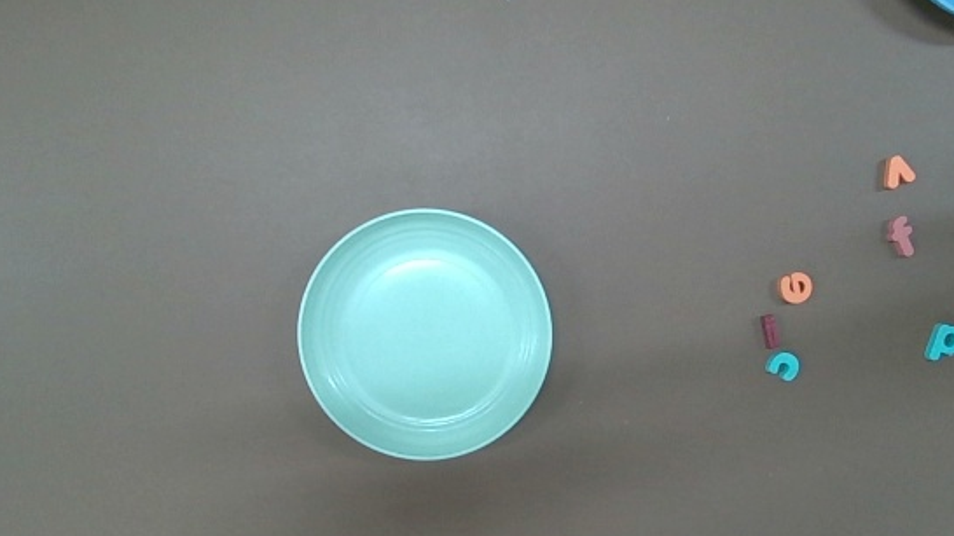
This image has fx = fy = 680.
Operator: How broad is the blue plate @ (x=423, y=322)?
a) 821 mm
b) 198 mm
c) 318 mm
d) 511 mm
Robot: b) 198 mm
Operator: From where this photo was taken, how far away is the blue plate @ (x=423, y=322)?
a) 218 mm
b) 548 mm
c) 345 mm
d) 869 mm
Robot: b) 548 mm
